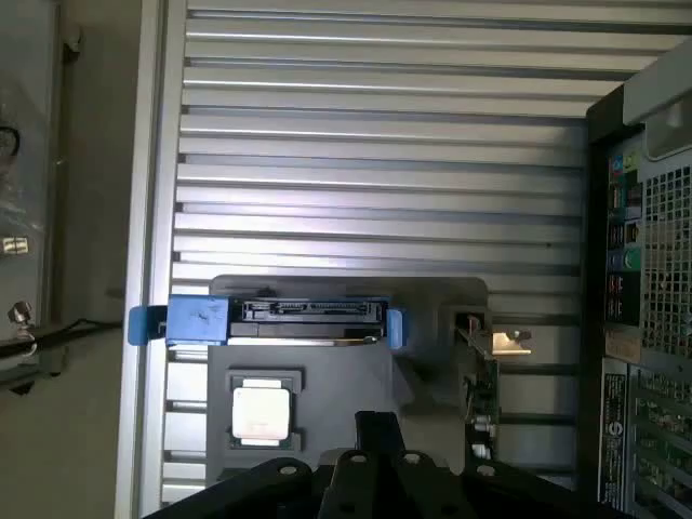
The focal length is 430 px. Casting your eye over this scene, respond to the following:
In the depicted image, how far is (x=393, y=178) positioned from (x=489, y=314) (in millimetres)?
130

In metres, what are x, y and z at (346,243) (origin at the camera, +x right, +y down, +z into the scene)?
(0.001, -0.017, 0.343)

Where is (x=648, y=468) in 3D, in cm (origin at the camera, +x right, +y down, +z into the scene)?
(21.9, 14.7, 30.4)

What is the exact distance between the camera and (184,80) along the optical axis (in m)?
0.349

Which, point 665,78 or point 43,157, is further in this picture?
point 43,157

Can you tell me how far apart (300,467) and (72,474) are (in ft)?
4.693

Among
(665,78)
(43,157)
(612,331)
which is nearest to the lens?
(665,78)

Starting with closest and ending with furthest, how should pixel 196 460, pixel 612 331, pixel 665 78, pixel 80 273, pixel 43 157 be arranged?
pixel 665 78, pixel 612 331, pixel 196 460, pixel 43 157, pixel 80 273

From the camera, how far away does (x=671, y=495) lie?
275mm

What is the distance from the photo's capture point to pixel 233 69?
0.349 metres

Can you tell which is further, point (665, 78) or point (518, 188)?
point (518, 188)

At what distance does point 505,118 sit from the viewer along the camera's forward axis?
1.128ft

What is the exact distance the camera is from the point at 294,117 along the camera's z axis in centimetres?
34.7

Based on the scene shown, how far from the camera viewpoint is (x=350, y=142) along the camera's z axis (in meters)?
0.345

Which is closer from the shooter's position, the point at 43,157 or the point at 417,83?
the point at 417,83

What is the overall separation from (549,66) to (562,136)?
0.059m

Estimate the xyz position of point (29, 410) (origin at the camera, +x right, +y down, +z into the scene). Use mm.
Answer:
(-895, 414, 1194)

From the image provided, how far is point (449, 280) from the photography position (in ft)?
1.100

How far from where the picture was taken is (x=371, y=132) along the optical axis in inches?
13.60

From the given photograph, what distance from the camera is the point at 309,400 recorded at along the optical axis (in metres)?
0.330

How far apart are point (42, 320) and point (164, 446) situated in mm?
969

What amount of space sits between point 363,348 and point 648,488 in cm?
22.5

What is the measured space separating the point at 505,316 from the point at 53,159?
1.223 m
